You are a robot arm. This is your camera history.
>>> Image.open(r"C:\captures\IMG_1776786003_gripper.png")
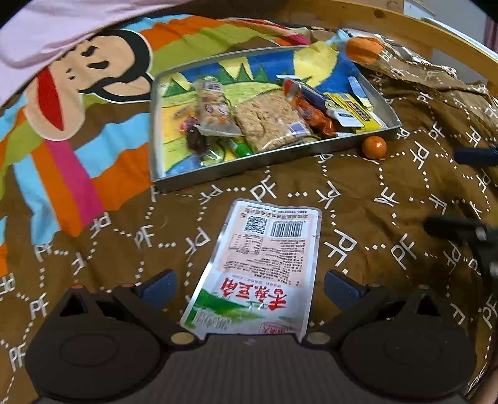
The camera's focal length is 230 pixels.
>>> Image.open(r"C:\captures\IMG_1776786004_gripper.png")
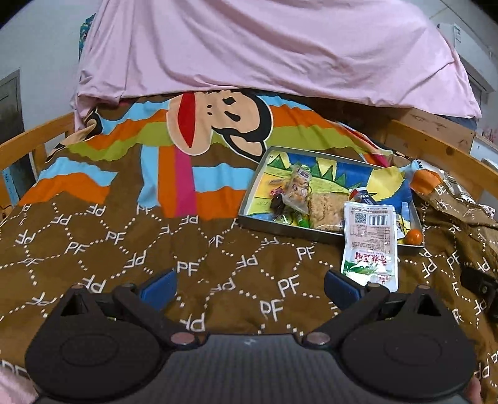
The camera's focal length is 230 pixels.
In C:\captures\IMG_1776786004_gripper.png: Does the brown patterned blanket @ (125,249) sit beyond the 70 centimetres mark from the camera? No
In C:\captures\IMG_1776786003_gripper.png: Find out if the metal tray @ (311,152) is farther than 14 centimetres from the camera Yes
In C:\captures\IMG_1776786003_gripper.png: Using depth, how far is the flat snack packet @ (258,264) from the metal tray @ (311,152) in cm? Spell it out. Sixteen centimetres
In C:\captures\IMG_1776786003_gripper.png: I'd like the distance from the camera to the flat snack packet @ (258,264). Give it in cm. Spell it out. Twenty centimetres
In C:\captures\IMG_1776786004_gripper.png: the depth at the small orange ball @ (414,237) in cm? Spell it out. Thirty-three centimetres
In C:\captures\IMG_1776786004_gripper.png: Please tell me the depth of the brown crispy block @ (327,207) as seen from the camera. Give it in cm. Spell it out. Forty-one centimetres
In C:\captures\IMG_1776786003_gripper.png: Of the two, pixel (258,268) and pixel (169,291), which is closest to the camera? Pixel (169,291)
